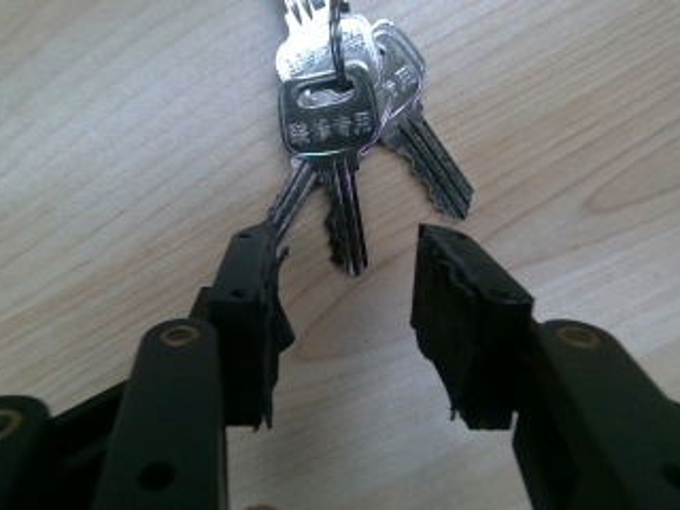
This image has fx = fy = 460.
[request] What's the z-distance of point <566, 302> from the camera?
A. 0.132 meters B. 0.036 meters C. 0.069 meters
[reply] A.
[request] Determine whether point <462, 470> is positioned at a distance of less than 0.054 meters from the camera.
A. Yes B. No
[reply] B.
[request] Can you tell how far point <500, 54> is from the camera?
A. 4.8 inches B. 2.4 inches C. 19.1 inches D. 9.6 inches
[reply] A.
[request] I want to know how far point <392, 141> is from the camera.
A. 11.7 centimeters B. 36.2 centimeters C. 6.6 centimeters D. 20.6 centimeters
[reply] A.
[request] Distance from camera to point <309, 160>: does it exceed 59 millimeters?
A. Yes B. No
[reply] A.
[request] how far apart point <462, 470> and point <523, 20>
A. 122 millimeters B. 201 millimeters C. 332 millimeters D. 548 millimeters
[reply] A.
